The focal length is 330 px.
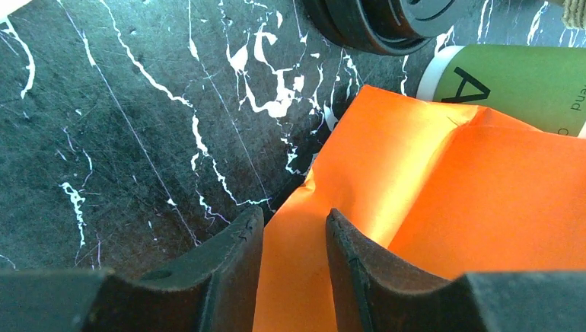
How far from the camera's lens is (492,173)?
132mm

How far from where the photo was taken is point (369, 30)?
5.21 inches

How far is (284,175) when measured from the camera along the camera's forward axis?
6.95 inches

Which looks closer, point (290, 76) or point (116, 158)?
point (116, 158)

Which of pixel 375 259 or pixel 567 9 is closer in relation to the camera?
pixel 375 259

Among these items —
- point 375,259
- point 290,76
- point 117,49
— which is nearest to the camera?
point 375,259

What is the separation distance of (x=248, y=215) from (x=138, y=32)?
7.4 centimetres

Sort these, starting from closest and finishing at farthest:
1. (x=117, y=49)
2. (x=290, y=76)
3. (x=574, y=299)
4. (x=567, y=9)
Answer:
1. (x=574, y=299)
2. (x=117, y=49)
3. (x=290, y=76)
4. (x=567, y=9)

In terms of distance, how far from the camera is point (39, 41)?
9.5 cm

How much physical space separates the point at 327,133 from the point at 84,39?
119mm

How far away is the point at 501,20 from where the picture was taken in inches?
10.07

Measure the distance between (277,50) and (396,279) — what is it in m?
0.110

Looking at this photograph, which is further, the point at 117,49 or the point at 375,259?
the point at 117,49

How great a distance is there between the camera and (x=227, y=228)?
0.365 ft

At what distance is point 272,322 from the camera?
0.137 metres

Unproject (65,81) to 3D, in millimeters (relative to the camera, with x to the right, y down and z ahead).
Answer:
(-70, -26, 102)

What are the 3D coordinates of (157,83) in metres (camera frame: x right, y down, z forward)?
(-0.048, -0.030, 0.119)

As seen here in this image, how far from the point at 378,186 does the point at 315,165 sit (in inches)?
1.30

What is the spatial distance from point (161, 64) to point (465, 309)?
4.63 inches

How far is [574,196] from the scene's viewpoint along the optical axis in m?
0.115

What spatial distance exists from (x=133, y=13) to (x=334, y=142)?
96 millimetres

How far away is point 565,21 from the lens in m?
0.227

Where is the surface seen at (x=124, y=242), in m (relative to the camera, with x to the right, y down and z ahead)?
(-0.069, 0.032, 0.135)
